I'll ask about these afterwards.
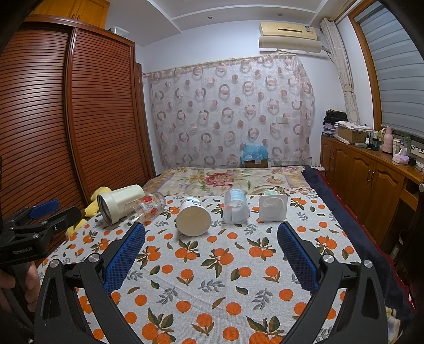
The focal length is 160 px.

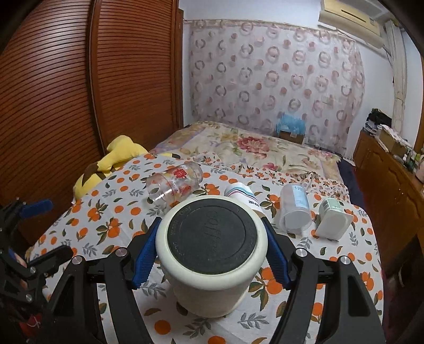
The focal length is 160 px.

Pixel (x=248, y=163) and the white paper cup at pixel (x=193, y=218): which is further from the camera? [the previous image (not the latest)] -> Pixel (x=248, y=163).
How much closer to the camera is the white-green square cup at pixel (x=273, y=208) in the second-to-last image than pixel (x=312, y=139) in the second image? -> 1.423m.
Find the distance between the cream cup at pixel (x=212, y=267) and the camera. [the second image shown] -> 0.074m.
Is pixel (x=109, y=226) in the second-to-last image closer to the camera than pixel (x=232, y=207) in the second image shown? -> No.
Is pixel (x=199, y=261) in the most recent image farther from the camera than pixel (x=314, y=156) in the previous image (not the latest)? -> No.
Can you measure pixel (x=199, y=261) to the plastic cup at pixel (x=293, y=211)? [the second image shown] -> 0.211m.
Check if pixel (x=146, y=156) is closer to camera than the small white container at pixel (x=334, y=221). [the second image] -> No.
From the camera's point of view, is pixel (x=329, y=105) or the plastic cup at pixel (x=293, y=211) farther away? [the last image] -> Pixel (x=329, y=105).
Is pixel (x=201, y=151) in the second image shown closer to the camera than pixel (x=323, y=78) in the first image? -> Yes.
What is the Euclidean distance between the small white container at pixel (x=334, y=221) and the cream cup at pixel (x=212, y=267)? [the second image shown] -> 0.264m.
